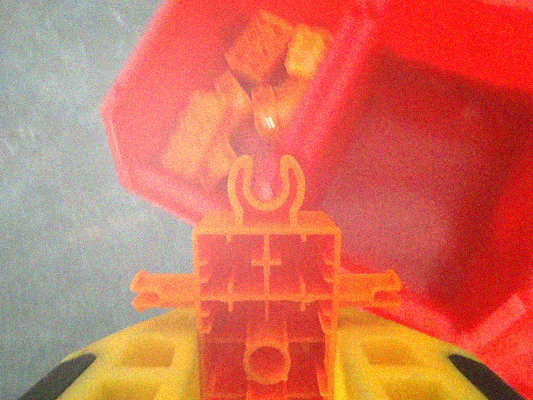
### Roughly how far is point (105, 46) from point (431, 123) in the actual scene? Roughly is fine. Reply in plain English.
The vector from point (105, 46) to point (431, 123) has a length of 30cm.

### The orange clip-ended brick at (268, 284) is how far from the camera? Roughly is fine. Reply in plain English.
Seen from the camera, the orange clip-ended brick at (268, 284) lies at a depth of 7cm.

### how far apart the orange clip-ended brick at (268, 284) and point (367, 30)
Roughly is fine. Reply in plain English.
The Euclidean distance from the orange clip-ended brick at (268, 284) to point (367, 30) measures 15cm.

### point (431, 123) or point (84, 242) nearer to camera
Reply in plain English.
Comparing point (431, 123) and point (84, 242), the smaller distance from the camera belongs to point (431, 123).

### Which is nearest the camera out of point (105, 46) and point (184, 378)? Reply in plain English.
Comparing point (105, 46) with point (184, 378), the nearer to the camera is point (184, 378).

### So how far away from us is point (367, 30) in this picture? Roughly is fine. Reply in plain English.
The range from the camera to point (367, 30) is 17cm.

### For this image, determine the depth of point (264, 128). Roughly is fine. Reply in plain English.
The distance between the camera and point (264, 128) comes out to 24cm.

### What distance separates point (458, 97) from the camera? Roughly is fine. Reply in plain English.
Relative to the camera, point (458, 97) sits at a depth of 23cm.

